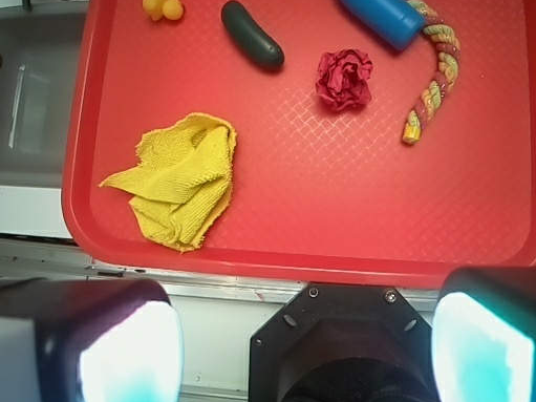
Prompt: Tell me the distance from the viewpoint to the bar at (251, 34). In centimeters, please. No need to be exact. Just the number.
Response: 29

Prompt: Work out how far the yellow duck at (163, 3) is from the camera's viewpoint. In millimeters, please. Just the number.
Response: 296

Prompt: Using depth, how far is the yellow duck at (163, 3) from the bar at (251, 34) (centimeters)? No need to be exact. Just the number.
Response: 9

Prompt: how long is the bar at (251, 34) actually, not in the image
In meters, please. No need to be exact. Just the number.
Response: 0.07

